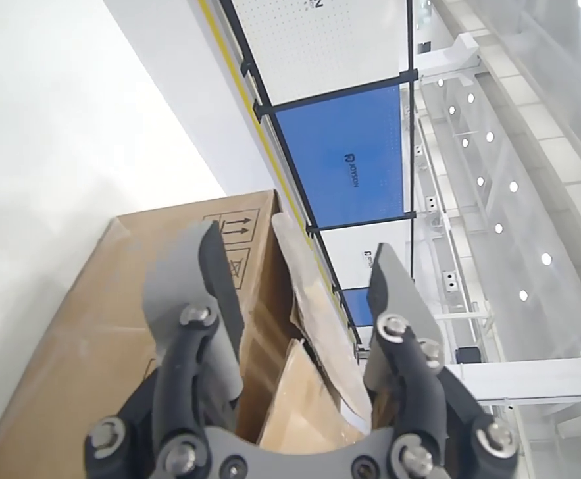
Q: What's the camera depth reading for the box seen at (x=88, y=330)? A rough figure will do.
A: 0.2 meters, roughly.
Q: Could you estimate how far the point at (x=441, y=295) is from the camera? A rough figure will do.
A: Roughly 6.5 meters from the viewpoint.
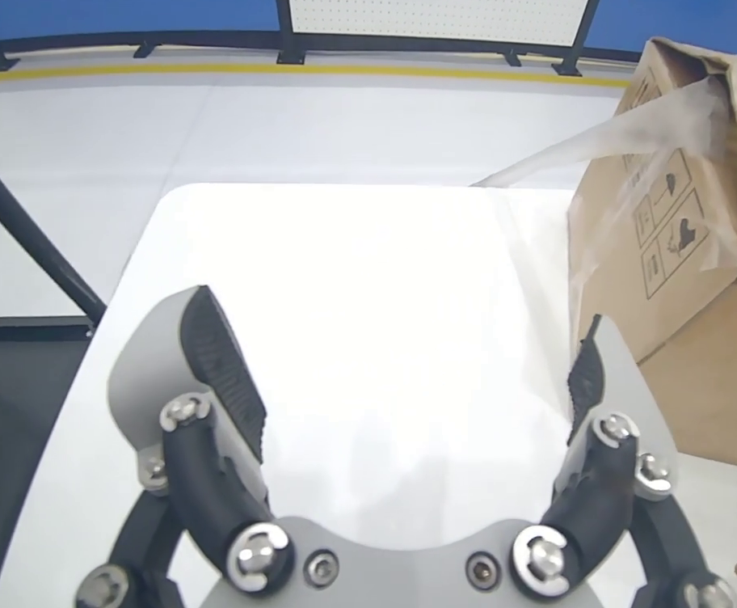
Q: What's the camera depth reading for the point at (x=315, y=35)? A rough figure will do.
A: 1.9 meters, roughly.
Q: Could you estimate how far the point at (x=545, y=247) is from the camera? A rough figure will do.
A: Roughly 0.3 meters from the viewpoint.
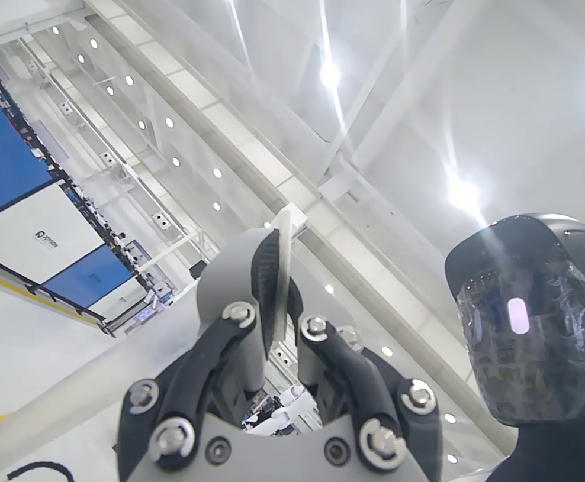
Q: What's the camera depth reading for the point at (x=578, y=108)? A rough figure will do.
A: 2.4 meters, roughly.
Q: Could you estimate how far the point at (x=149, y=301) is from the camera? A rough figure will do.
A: Roughly 5.1 meters from the viewpoint.
